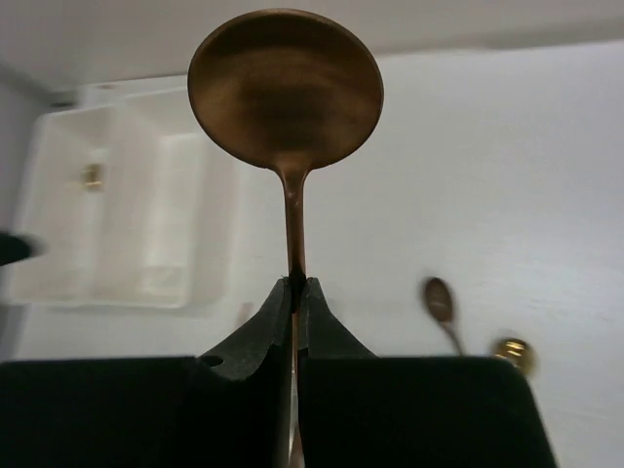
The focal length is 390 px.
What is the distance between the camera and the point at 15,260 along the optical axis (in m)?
0.235

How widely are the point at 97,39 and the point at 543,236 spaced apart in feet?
2.035

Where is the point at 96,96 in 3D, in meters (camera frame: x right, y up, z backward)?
(-0.368, 0.238, -0.645)

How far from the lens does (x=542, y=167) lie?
1.342 ft

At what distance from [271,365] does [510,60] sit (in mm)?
496

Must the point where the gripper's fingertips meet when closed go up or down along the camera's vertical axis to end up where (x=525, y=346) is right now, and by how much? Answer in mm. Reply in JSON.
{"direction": "down", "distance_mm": 89}

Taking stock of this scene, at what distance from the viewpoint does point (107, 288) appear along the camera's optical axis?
46.9cm

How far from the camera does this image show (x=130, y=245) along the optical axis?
0.507m

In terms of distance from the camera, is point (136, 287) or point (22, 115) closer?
point (136, 287)

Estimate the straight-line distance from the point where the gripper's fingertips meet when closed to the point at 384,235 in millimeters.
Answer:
310

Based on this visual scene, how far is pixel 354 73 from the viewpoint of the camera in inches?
4.83

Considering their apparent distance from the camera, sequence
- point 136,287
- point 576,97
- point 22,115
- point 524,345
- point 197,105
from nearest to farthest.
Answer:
point 197,105, point 524,345, point 576,97, point 136,287, point 22,115

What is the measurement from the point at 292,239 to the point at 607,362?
376mm

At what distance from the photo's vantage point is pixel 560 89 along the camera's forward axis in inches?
16.56

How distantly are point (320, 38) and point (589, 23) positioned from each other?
17.37 inches

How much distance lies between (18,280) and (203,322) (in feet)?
0.830

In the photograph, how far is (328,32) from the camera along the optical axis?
0.380ft

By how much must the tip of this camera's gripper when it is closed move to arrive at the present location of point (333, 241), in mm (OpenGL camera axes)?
(29, 14, -314)

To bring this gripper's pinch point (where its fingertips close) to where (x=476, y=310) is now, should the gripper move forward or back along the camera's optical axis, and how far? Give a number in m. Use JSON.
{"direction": "forward", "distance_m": 0.251}

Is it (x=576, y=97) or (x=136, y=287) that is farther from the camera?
(x=136, y=287)

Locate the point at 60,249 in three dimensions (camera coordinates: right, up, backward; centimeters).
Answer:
(-37.1, -1.8, -56.0)

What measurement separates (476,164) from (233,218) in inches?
12.03

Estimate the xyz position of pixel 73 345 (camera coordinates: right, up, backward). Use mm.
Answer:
(-349, -158, -554)

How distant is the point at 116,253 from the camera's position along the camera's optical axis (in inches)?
19.12

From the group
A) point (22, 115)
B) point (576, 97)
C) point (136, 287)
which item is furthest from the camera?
point (22, 115)

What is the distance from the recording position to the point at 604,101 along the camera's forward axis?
0.404 meters

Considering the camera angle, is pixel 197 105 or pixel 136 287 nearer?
pixel 197 105
